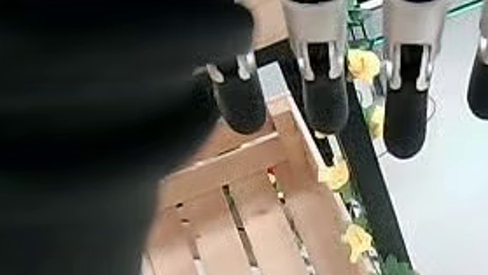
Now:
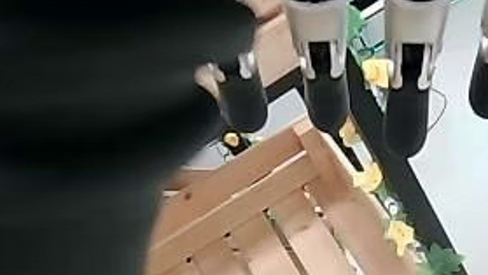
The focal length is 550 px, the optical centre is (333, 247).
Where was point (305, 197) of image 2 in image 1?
[269, 180]
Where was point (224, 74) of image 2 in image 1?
on the gripper
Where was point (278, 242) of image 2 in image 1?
[232, 221]
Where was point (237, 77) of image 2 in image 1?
on the gripper
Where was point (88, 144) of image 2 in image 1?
on the gripper
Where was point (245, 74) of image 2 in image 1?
on the gripper
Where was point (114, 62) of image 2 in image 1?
on the gripper
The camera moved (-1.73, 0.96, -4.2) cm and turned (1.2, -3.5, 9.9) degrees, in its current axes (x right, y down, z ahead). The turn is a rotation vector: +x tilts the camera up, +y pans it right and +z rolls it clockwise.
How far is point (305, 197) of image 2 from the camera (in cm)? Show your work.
In image 1: (269, 180)
Lens distortion: small
Without the rotation = (269, 180) rotated by (-1.2, 3.5, -9.9) degrees = (293, 201)
Shift in x = 293 - 305 = -12 px
Pixels from centre = 293 - 333 = -40 px
Depth = (focal length * move right - pixels from centre * move ahead) / shift = (550 * (-1.73) - (-40) * (-4.2)) / (-12) = (-951.5 - 168) / (-12) = -1119.5 / (-12) = 93.3 cm
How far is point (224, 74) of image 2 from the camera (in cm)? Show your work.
In image 1: it moves with the camera, so can't triangulate
Depth ~ 15.5 cm
